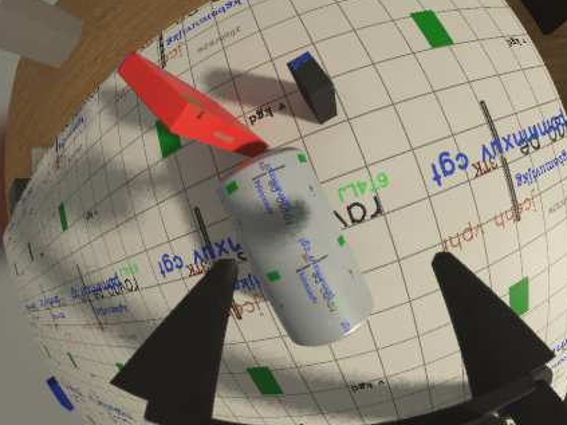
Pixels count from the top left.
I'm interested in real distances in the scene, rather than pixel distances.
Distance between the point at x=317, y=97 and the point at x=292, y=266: 9.7 centimetres
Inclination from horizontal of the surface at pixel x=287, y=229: 16 deg
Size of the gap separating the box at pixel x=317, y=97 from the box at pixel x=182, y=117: 4.5 centimetres
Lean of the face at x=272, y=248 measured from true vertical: 85 deg
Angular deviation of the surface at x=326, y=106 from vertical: 0 deg
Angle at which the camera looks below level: 75 deg
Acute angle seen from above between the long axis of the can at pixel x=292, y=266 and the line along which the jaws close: 65 deg
